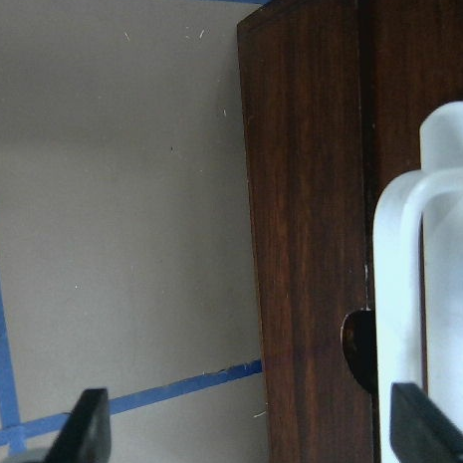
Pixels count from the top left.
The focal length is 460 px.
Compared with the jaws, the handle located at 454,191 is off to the right.
